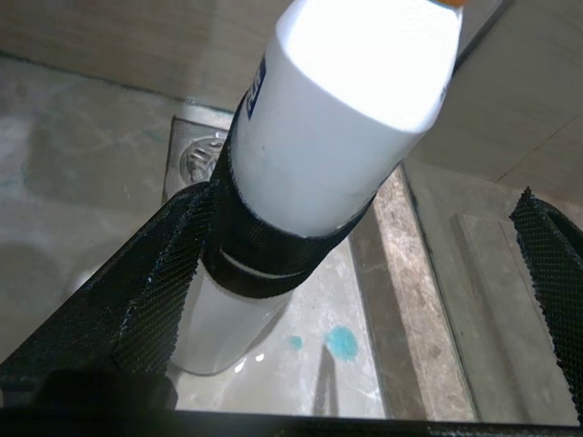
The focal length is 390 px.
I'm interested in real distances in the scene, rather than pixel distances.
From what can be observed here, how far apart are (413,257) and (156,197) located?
22.2 cm

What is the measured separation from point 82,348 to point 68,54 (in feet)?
1.161

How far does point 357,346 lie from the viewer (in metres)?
0.319

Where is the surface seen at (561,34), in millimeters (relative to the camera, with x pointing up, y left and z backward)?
(146, -214, -288)

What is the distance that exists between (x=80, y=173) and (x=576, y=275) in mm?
327

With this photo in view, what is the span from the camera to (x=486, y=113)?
13.81 inches

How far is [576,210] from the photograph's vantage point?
48.7 cm

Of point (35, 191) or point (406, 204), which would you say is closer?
point (35, 191)

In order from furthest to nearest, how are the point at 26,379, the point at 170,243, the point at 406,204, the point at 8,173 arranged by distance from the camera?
1. the point at 406,204
2. the point at 8,173
3. the point at 170,243
4. the point at 26,379

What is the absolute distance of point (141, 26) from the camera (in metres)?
0.328

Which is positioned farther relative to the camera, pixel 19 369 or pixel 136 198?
pixel 136 198

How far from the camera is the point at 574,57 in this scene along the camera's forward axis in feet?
0.998

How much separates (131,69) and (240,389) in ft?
0.937

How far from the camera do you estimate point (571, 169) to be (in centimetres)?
42.3

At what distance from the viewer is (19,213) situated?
281mm

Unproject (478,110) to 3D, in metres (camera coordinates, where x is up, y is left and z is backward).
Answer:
(0.101, -0.175, -0.348)

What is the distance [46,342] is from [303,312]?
0.849ft

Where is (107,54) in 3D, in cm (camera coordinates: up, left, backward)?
(14.0, 15.6, -34.7)

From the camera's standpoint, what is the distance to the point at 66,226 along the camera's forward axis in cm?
28.8

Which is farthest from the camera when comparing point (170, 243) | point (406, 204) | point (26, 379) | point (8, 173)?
point (406, 204)

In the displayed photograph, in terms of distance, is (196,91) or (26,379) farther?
(196,91)

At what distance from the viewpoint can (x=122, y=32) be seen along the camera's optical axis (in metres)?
0.332

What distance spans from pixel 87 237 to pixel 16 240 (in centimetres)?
4.0
